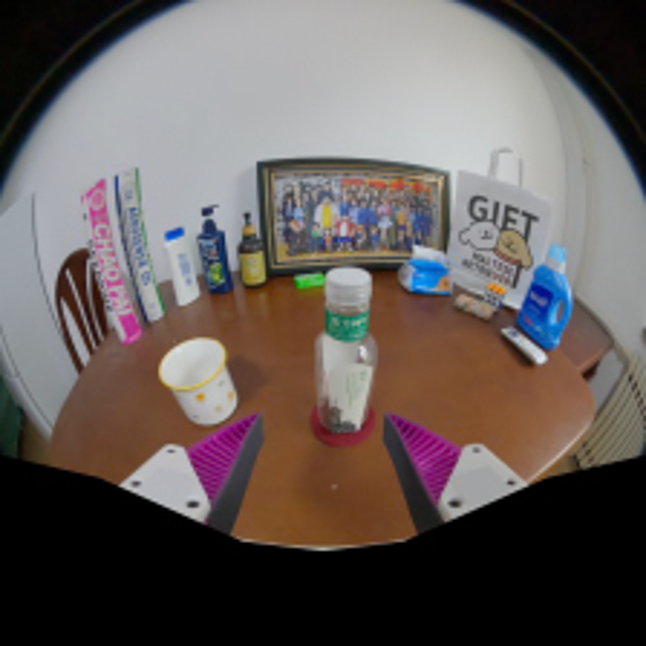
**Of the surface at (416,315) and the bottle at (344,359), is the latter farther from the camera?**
No

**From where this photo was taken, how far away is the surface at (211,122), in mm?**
511

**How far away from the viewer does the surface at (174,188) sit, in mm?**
604

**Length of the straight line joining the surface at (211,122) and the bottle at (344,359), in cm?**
77.9

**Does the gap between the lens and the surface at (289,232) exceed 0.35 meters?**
Yes

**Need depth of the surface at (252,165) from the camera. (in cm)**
62.4

